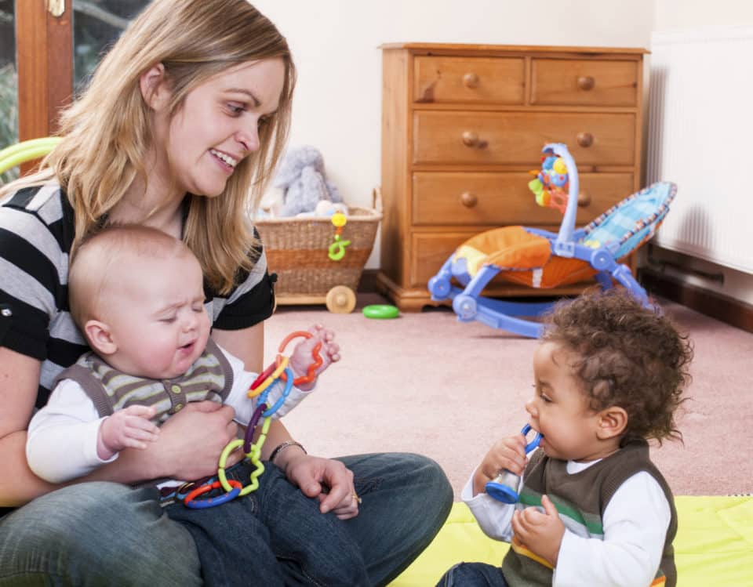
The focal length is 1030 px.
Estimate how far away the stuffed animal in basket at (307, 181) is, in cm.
379.7
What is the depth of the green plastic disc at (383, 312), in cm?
362.5
